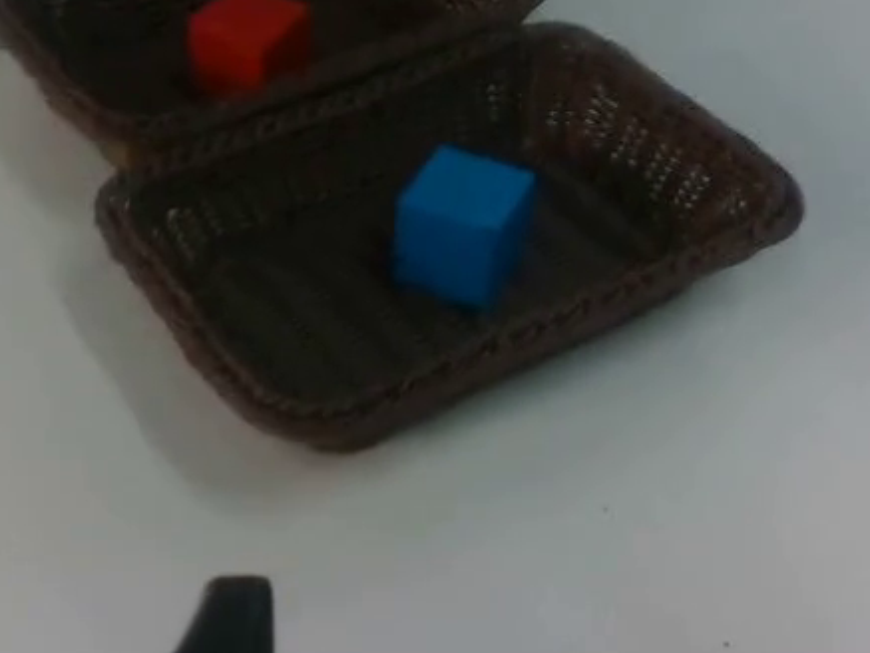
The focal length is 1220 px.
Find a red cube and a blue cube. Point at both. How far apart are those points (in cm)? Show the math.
Red cube: pixel (251, 36), depth ≈ 65.7 cm
Blue cube: pixel (462, 216), depth ≈ 55.3 cm
Difference across the image ≈ 14.4 cm
Depth difference = 65.7 − 55.3 = 10.4 cm
Total distance = √(difference across the image² + depth difference²) = √(14.4² + 10.4²) = 17.8 cm
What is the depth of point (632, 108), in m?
0.629
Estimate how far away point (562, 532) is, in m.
0.506
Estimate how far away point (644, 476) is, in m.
0.526
